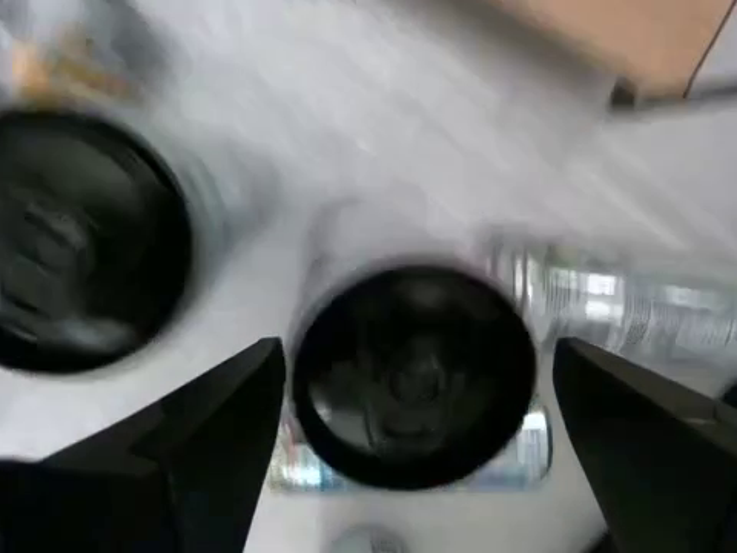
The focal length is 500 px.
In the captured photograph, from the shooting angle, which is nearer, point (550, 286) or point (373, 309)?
point (373, 309)

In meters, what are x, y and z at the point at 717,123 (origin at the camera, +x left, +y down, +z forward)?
(-0.180, -0.079, 0.252)

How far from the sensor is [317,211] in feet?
0.815

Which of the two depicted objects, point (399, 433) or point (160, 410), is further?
point (399, 433)

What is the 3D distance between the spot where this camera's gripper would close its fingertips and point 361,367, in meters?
0.014

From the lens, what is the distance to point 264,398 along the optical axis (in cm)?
8.8

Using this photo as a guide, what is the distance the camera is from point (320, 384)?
0.110 m

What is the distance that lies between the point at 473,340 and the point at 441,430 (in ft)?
0.075

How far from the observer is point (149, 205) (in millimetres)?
91

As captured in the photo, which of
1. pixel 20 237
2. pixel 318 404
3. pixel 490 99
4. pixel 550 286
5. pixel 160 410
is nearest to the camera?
pixel 160 410

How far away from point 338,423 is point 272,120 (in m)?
0.169

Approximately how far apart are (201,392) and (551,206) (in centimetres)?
22.3

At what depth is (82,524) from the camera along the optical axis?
43 millimetres

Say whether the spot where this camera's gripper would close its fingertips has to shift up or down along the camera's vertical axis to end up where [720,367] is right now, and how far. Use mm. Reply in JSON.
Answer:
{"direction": "down", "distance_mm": 26}

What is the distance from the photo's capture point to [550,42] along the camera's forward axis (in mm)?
237

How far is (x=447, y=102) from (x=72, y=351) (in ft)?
0.652

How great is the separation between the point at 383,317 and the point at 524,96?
0.182m

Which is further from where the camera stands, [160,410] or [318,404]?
[318,404]

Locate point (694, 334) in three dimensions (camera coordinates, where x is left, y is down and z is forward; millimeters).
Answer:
(-149, 26, 224)

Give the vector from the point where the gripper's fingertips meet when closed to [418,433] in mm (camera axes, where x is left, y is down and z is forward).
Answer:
(1, 17, 3)

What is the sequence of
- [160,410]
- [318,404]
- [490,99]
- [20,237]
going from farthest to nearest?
1. [490,99]
2. [318,404]
3. [20,237]
4. [160,410]

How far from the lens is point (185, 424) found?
0.213 feet

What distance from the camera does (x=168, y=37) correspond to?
225 mm

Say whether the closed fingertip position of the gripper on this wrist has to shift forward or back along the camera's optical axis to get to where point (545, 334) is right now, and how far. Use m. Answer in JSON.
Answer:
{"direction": "forward", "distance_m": 0.109}

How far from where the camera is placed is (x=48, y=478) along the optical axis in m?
0.039

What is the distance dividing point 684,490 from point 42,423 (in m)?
0.294

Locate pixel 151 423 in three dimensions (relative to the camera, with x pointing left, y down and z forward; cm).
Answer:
(2.9, 1.9, 6.6)
